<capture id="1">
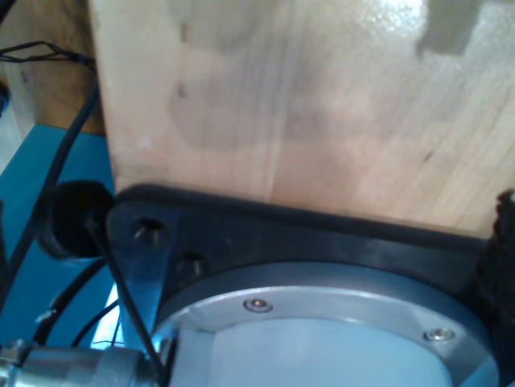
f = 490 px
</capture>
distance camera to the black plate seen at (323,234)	14 cm.
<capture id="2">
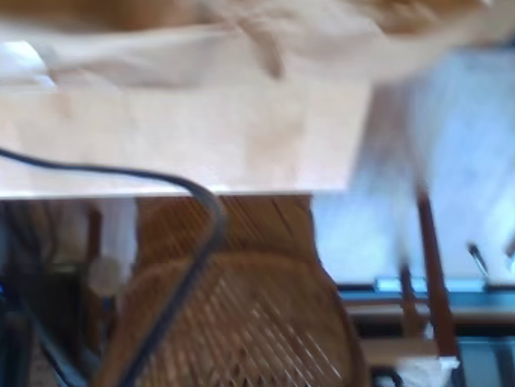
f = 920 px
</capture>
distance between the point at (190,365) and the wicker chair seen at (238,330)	10 cm.
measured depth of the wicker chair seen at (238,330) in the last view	151 cm.
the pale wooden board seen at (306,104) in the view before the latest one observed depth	11 cm.
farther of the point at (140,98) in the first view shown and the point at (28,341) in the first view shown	The point at (28,341) in the first view shown.
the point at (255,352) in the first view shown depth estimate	15 cm.
